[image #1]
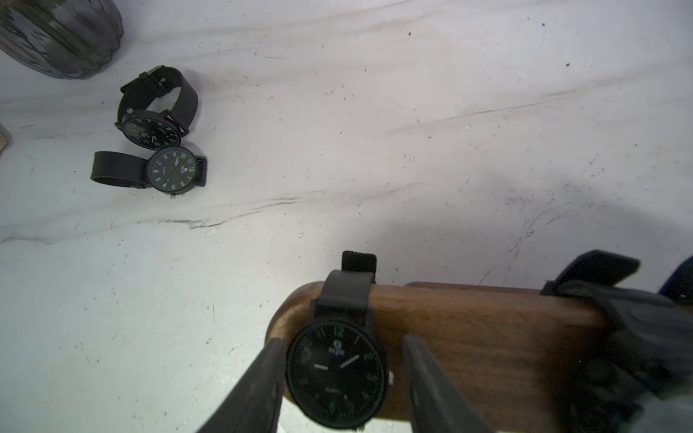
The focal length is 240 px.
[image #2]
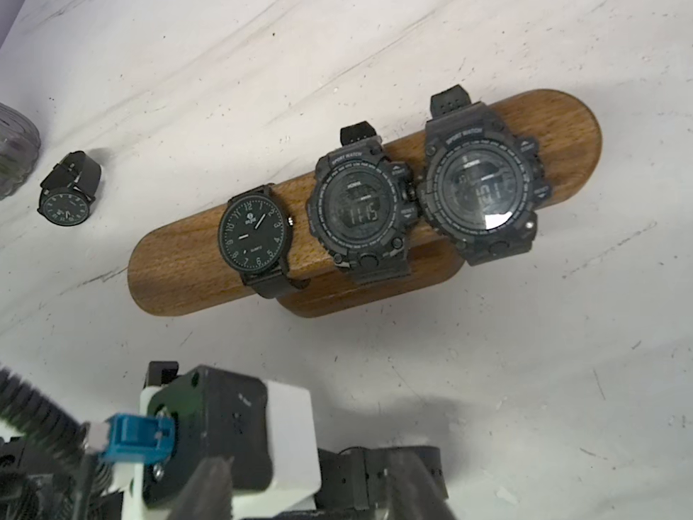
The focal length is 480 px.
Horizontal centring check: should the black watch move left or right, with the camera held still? Left
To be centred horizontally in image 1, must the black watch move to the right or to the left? Right
